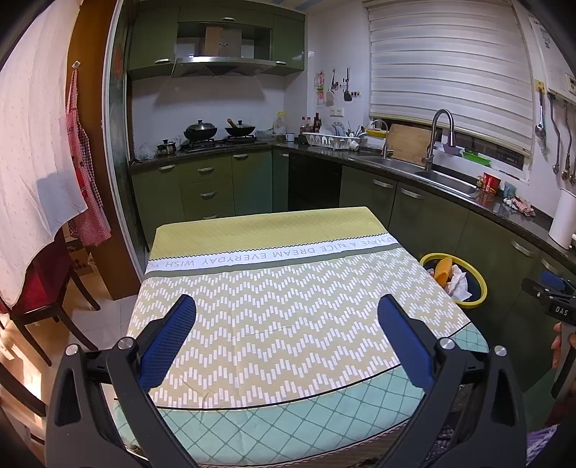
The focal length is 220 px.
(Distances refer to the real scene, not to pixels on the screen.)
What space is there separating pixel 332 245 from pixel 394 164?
959 mm

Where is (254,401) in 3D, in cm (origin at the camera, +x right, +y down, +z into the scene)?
(-3.8, 19.7, 21.0)

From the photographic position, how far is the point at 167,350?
77mm

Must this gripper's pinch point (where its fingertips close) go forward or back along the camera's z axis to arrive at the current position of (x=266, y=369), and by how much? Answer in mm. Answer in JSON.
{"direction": "forward", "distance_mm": 120}

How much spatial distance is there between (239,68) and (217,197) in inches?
51.57

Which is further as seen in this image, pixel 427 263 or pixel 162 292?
pixel 427 263

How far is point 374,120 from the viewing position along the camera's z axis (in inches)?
62.50

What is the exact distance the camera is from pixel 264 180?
2048mm

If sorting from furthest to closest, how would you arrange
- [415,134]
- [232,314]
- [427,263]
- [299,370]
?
[415,134], [427,263], [232,314], [299,370]

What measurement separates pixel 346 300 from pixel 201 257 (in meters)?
0.32

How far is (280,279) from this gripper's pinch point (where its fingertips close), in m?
0.29

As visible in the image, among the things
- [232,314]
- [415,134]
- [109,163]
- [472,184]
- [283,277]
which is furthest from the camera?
[415,134]

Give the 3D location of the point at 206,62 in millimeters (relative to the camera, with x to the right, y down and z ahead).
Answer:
(-676, -1479, 1361)

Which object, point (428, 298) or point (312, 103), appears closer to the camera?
point (428, 298)

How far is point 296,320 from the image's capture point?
32.7 cm

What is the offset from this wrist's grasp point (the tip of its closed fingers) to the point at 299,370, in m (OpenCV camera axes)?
(0.018, 0.140, 0.119)

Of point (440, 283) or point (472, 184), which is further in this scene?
point (472, 184)

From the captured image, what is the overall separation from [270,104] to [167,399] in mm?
2708

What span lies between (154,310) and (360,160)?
1.27 m

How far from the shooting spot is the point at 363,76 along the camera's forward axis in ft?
4.79

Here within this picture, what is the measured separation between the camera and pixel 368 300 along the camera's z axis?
0.36m

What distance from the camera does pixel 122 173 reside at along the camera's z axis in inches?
46.75

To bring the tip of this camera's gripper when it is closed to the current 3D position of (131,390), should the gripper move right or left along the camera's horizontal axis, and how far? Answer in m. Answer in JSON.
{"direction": "left", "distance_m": 0.046}

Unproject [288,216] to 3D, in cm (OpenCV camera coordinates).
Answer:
(0.8, -5.5, 61.3)

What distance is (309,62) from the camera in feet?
5.94

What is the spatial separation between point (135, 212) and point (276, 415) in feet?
6.27

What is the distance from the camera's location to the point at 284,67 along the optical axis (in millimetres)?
1788
